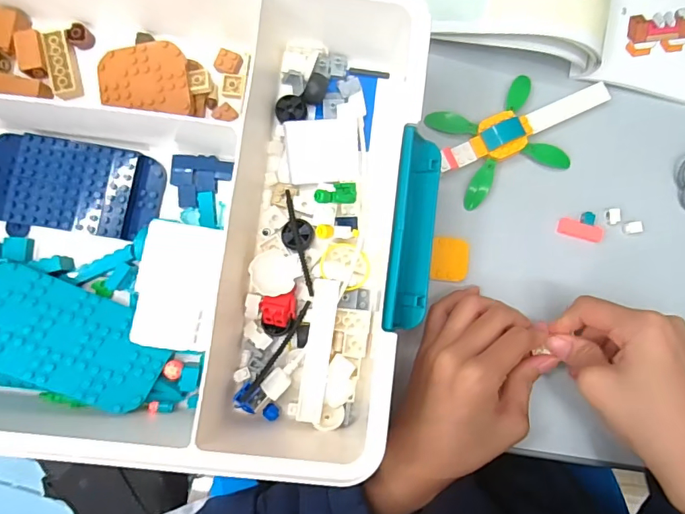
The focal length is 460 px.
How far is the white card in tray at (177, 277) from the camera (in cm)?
30.0
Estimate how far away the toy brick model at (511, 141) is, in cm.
35.4
